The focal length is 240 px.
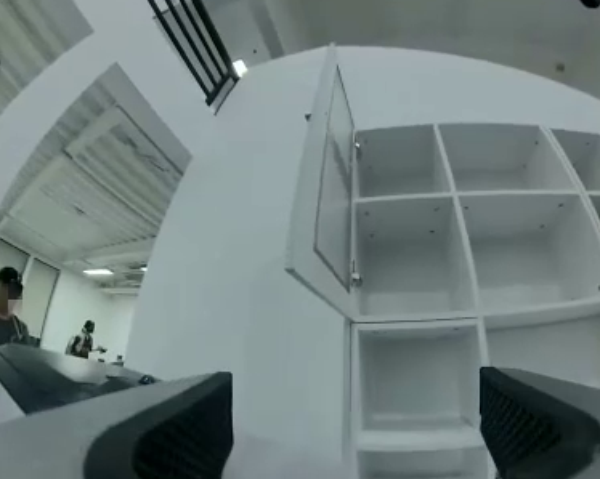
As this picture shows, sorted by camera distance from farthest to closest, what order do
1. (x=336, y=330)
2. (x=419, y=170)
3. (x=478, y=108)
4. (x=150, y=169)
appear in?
1. (x=150, y=169)
2. (x=478, y=108)
3. (x=419, y=170)
4. (x=336, y=330)

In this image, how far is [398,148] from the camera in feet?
2.61

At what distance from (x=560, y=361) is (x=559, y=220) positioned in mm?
455

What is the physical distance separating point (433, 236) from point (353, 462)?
0.68 meters

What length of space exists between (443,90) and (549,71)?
13.869 feet

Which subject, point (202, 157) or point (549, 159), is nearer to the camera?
point (549, 159)

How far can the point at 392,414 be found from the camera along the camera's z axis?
0.55 metres

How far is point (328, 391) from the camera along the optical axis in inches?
25.39

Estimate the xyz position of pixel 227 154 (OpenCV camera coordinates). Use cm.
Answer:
(-45.4, -51.5, 147.2)

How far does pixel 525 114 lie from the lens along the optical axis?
2.813 ft

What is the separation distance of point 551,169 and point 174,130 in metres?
1.93

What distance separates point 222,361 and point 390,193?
89.1 centimetres

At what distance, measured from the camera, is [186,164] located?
1.71 meters

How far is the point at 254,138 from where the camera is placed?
145.4cm

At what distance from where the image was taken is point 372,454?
1.648ft

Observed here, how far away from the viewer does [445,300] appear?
2.085 feet

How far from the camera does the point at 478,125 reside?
63.9 cm

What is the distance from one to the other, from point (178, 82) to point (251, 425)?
1912 mm

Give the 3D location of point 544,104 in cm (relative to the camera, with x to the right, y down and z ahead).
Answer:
(133.5, -83.4, 84.7)

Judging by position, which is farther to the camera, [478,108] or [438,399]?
[478,108]

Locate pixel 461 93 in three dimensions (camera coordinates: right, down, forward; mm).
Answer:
(874, -875, 1080)

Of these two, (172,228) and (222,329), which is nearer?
(222,329)

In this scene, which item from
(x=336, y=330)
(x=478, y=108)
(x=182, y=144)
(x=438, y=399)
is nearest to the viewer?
(x=438, y=399)
